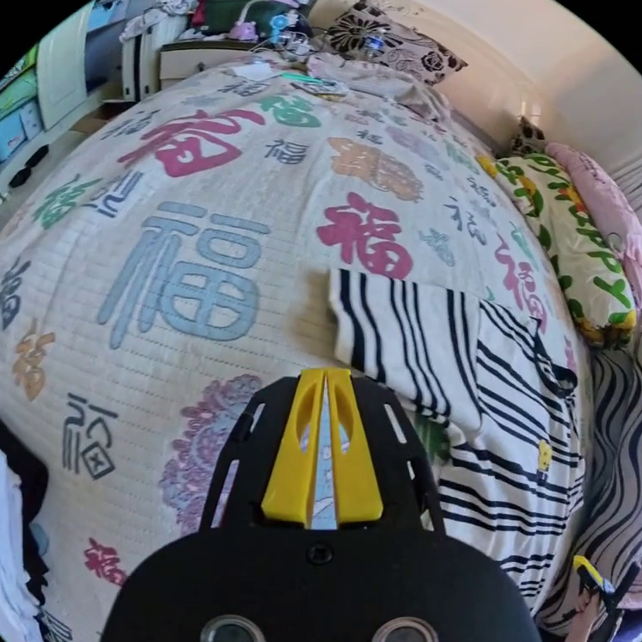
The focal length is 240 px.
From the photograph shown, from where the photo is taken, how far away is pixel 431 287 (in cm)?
40.6

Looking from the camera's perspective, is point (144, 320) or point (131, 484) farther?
point (144, 320)

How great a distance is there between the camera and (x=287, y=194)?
392mm

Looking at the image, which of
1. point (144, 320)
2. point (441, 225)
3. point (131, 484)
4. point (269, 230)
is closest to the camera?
point (131, 484)

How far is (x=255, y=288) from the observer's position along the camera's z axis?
0.306m

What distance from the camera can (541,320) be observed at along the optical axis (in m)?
0.552

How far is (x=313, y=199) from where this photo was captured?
0.403m

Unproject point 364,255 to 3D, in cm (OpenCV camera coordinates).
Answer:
(7.0, -10.7, 38.7)

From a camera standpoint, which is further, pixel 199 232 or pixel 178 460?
pixel 199 232

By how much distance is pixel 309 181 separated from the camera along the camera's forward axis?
42.4 cm

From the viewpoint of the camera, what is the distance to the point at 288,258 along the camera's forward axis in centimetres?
33.9

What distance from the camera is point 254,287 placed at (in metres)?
0.307

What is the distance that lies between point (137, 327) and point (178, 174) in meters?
0.279

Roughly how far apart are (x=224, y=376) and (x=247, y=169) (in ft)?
1.208

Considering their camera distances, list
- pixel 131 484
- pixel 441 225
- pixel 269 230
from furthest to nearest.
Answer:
1. pixel 441 225
2. pixel 269 230
3. pixel 131 484

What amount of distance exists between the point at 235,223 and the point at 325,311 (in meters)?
0.189

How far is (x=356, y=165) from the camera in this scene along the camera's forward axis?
0.506 metres

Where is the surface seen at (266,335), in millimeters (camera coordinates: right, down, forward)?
(-65, 17, 286)

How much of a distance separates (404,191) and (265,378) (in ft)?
1.739

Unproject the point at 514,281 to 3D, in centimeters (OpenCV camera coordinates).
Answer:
(56.1, -14.1, 57.7)

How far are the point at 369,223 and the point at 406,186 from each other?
0.228 metres

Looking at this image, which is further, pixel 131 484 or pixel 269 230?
pixel 269 230

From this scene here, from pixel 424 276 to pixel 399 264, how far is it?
0.195ft
